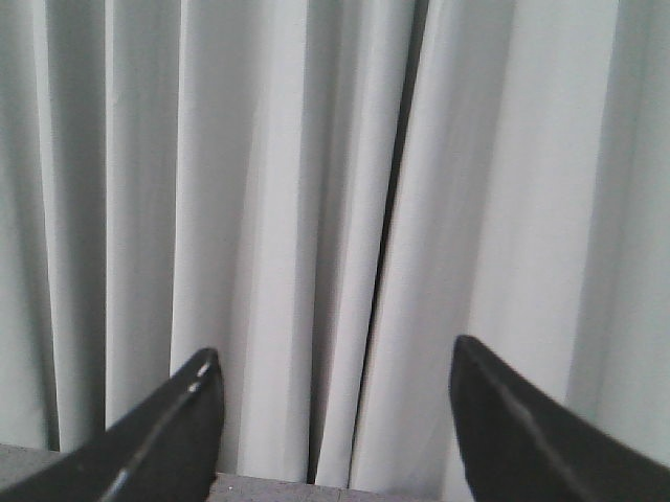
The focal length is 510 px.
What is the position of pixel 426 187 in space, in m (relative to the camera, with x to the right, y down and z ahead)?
(0.107, -0.058, 0.579)

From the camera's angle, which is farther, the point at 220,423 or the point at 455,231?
the point at 455,231

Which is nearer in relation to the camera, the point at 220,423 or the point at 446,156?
the point at 220,423

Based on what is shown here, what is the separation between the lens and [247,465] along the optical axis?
68.2cm

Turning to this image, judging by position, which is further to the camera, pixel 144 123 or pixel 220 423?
pixel 144 123

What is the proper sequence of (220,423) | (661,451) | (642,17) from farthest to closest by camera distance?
(661,451) > (642,17) > (220,423)

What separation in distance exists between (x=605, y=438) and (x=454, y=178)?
0.548 meters

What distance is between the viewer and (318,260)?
0.637 metres

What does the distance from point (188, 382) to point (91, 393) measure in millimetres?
709

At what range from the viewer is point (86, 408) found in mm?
705

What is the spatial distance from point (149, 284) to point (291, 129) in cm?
28.5

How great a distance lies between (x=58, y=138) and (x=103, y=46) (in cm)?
12.7

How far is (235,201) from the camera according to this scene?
654 mm

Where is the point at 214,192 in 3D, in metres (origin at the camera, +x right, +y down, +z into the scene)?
(-0.144, -0.056, 0.633)

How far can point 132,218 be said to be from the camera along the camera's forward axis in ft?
2.145

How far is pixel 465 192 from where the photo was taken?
613 mm

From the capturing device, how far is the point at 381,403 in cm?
62.3

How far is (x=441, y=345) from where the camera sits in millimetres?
640

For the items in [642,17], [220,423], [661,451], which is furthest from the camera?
[661,451]

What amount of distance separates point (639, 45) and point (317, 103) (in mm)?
356

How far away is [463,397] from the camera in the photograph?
0.104 metres

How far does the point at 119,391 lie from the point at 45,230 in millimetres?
234

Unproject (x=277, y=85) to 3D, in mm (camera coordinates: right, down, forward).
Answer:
(-61, -174, 583)
